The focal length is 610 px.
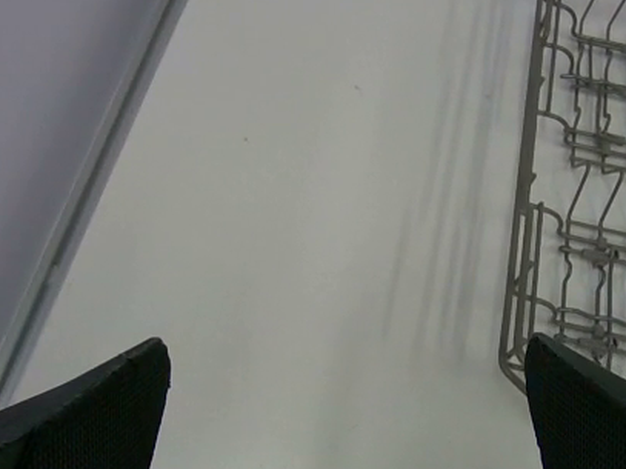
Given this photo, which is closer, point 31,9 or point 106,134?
point 31,9

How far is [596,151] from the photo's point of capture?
558 mm

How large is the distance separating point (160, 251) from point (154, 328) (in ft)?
0.223

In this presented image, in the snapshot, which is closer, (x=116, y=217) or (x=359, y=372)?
(x=359, y=372)

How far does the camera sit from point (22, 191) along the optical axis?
52.1 centimetres

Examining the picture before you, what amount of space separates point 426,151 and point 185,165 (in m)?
0.221

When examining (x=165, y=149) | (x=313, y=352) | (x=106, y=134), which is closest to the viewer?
(x=313, y=352)

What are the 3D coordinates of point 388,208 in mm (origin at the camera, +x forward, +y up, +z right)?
(534, 23, 67)

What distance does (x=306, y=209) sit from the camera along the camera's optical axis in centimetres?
53.4

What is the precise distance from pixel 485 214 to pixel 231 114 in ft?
0.833

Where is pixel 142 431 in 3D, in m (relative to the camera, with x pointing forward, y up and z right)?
(0.131, -0.043, -0.037)

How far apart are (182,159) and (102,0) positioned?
0.178 meters

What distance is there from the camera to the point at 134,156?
0.561 metres

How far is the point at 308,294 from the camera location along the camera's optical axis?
1.631ft

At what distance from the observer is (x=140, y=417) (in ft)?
0.427

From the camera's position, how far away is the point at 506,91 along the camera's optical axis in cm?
59.6

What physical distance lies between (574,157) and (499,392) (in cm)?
24.0

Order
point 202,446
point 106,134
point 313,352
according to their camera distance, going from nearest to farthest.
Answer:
point 202,446 < point 313,352 < point 106,134

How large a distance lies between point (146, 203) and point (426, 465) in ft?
1.049

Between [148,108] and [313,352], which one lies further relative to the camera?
[148,108]

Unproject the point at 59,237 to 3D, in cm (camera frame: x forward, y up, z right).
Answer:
(56.1, -0.4, -23.0)

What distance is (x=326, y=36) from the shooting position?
0.630m

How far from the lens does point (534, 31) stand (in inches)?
23.10
